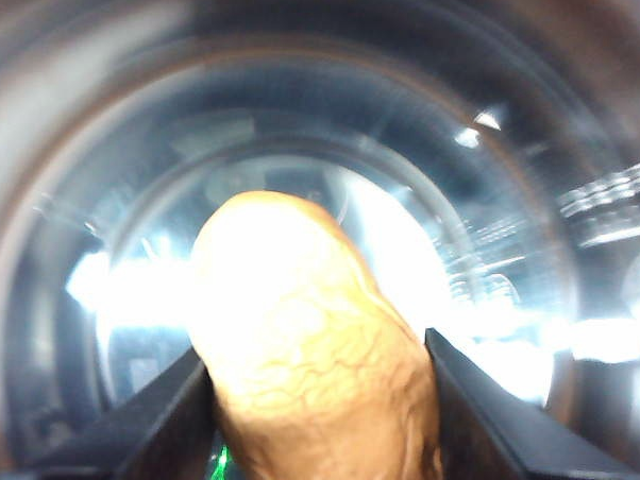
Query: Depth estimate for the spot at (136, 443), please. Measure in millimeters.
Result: approx. 75 mm
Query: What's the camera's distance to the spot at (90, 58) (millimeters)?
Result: approx. 137 mm
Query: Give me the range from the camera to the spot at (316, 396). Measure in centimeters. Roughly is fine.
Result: approx. 9 cm
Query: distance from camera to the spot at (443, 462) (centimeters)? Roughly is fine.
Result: approx. 10 cm
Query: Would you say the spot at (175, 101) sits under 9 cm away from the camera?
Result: no
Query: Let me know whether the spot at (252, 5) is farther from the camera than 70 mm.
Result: yes
